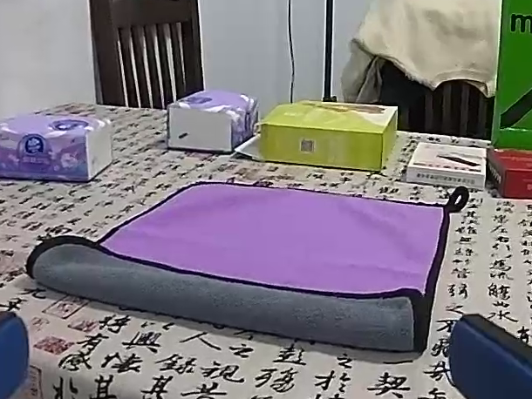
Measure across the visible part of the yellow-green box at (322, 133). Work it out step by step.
Physical size ≈ 17.6 cm
Endpoints: (260, 128), (394, 139)
Size in the image = √((394 - 260)² + (139 - 128)²) = 134 px
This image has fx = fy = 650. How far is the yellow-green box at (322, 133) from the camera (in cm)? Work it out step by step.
Distance = focal length · physical size / size in the image = 650 · 17.6 / 134 = 85.4 cm
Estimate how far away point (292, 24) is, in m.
2.198
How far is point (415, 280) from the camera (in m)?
0.491
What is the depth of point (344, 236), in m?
0.583
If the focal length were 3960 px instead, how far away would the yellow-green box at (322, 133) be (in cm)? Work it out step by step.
Distance = focal length · physical size / size in the image = 3960 · 17.6 / 134 = 520.1 cm
